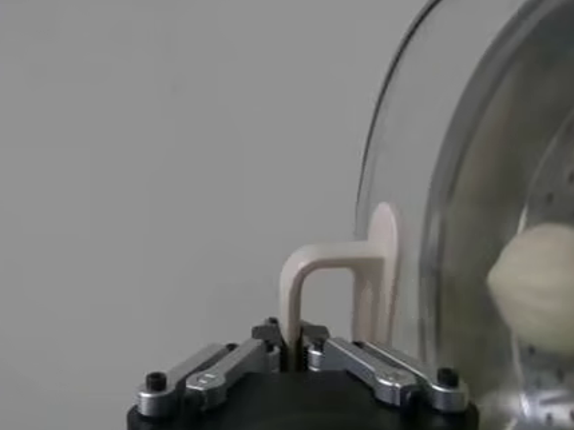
**Question:** 30 cm: is pixel column 155, row 47 farther than that from the camera?
**Answer:** yes

**Question:** Say the depth of pixel column 118, row 249. Give it in cm.
**Answer:** 52.4

**Question:** So how far away from us is pixel column 44, row 60 in this picture (cm)?
**Answer:** 49.8

